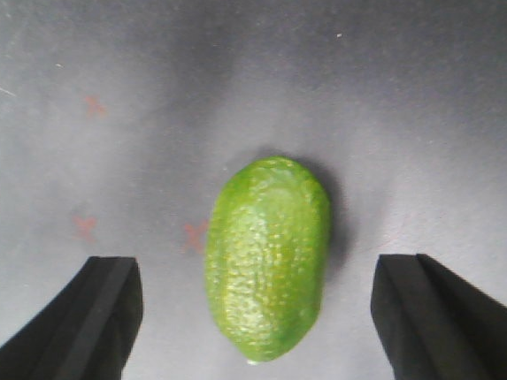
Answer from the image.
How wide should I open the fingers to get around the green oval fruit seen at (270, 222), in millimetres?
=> 47 millimetres
